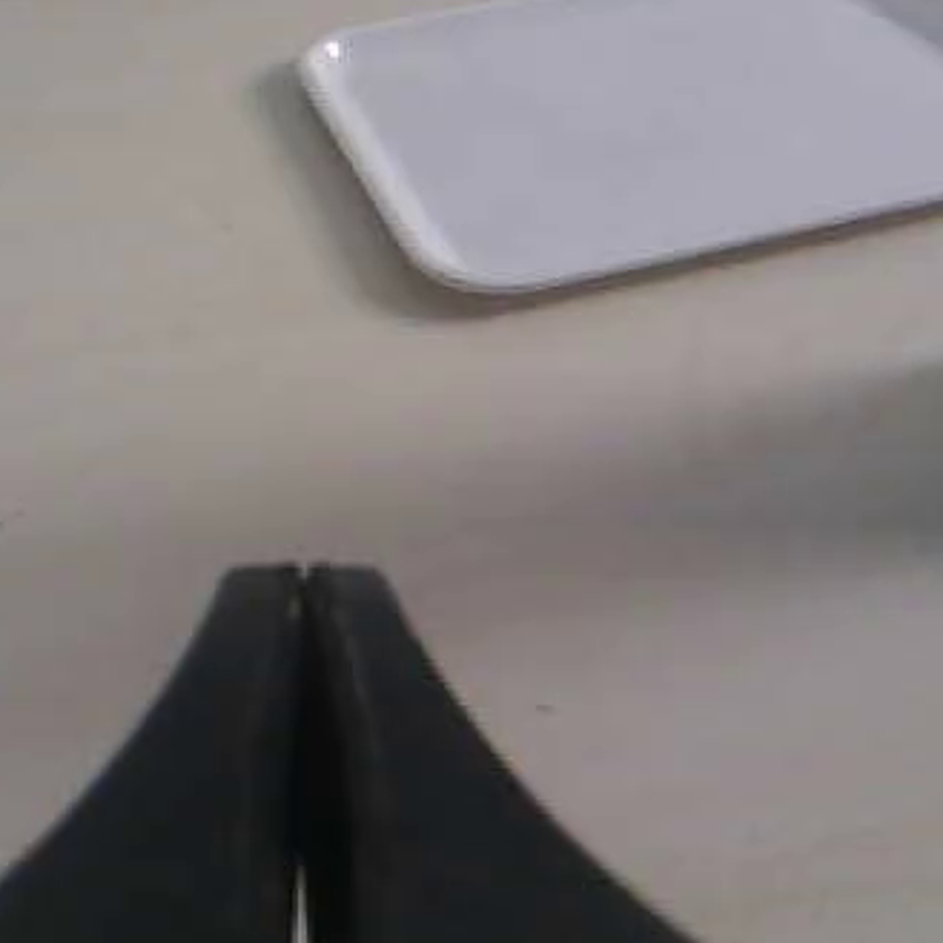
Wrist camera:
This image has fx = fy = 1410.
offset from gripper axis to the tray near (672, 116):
right: 13.7 cm; down: 5.0 cm
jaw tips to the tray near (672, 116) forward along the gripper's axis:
41.9 cm
